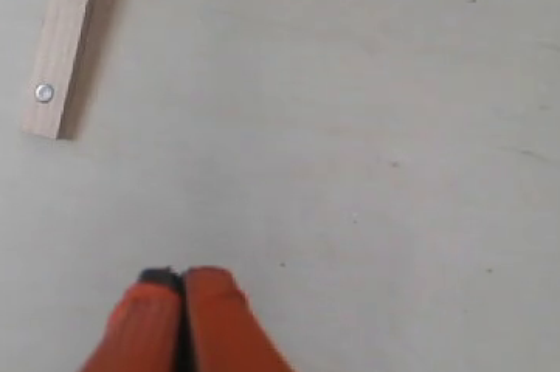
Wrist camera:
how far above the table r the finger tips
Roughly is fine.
187 mm
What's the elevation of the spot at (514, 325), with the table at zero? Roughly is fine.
0 mm
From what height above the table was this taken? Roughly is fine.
308 mm
